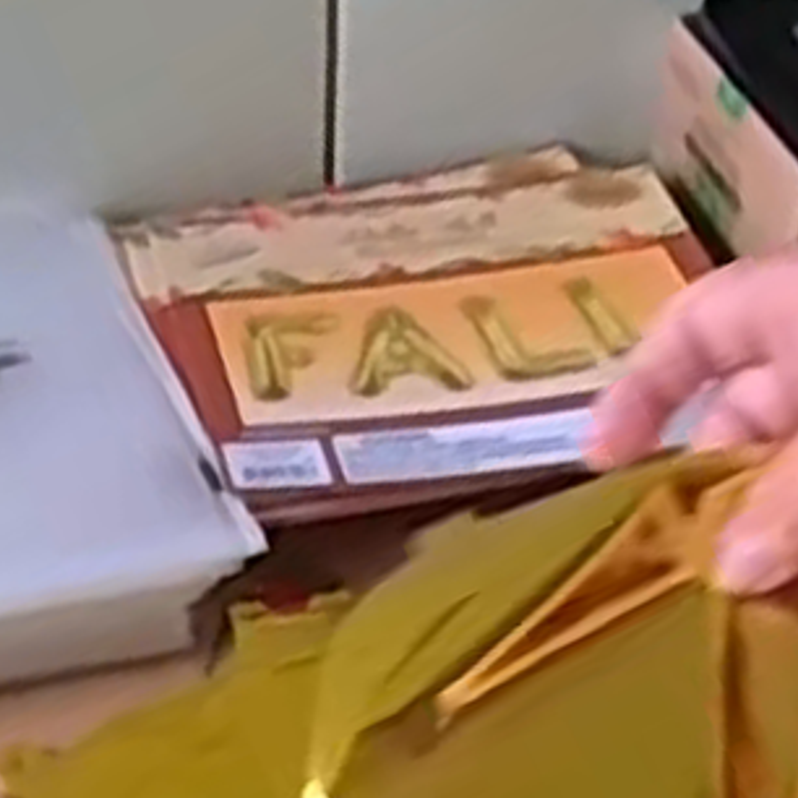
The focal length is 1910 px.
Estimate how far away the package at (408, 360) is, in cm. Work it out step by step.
Opposite edges: (158, 349), (707, 252)
Actual size: about 19.4 cm
Apparent size = sqrt((707 - 158)^2 + (349 - 252)^2) = 558 px
Distance = focal length * actual size / apparent size = 1910 * 19.4 / 558 = 66.4 cm
